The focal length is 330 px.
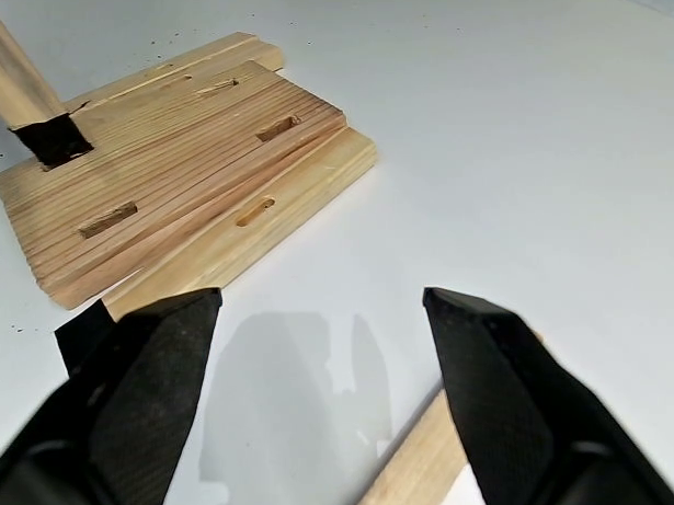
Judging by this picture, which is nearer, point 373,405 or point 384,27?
point 373,405

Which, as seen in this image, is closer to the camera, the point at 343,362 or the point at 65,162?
the point at 343,362

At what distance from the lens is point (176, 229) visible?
19.9 centimetres

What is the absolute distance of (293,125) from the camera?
0.258 m

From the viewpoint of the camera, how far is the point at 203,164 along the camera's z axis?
0.759 ft

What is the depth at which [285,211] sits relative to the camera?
21.2 cm

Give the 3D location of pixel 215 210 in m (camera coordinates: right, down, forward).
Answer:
(-0.075, -0.025, 0.207)

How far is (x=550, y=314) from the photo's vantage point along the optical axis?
0.187 m

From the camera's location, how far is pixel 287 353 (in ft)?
0.582

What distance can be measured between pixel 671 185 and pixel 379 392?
0.856ft

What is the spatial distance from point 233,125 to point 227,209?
0.283 feet

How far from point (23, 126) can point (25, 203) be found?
5.0cm

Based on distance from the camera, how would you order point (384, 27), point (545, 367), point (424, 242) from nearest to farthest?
point (545, 367)
point (424, 242)
point (384, 27)

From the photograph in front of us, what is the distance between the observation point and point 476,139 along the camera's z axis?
0.923 feet

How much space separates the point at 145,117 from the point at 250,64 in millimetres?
111

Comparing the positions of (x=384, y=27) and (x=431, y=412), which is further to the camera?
(x=384, y=27)

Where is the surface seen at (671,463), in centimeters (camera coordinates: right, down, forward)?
(15.1, 9.5, 14.1)

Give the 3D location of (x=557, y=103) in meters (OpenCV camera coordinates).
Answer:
(0.196, -0.132, 0.307)

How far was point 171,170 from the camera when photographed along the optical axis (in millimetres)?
229

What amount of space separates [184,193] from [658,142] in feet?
1.182

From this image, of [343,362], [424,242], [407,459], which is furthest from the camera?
[424,242]

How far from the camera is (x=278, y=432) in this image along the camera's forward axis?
0.506 feet

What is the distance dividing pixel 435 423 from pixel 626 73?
39.1cm
